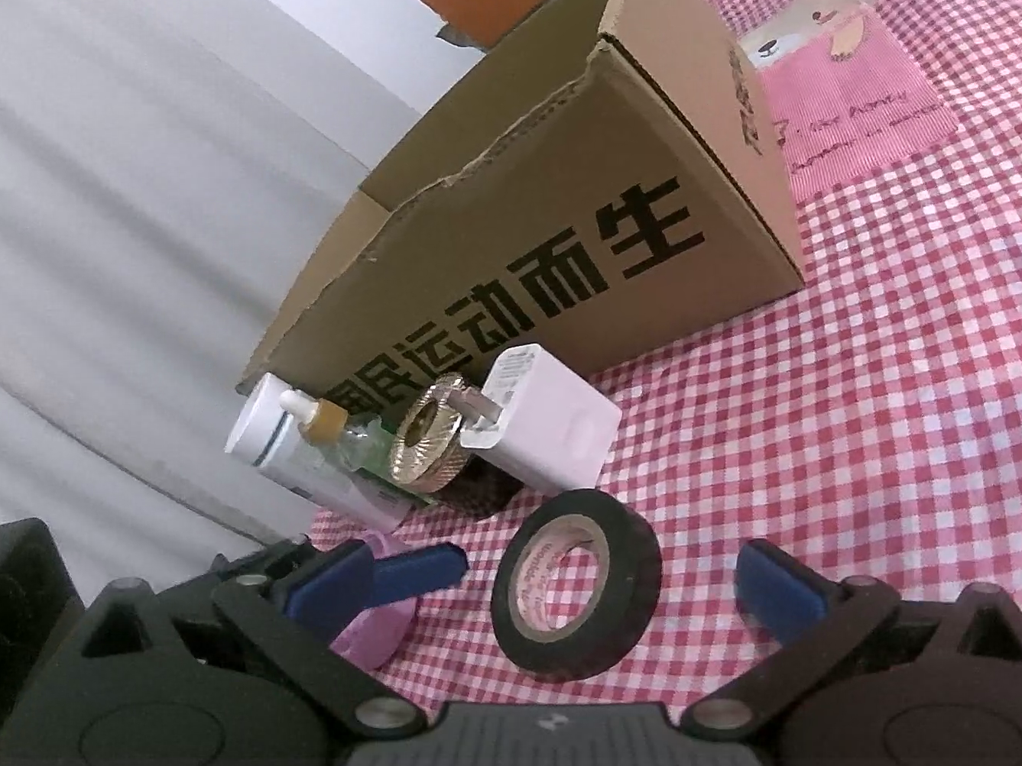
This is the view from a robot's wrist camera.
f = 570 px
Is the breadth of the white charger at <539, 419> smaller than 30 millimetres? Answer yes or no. No.
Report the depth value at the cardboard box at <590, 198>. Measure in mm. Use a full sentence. The camera sees the cardboard box at <590, 198> at a depth of 173 millimetres.
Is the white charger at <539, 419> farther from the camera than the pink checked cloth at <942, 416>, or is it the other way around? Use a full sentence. Of the white charger at <539, 419> and the pink checked cloth at <942, 416>, the one sitting further away is the white charger.
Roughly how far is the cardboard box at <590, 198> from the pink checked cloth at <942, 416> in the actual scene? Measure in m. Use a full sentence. The Euclidean distance from the cardboard box at <590, 198> to the pink checked cloth at <942, 416> measures 0.126 metres.
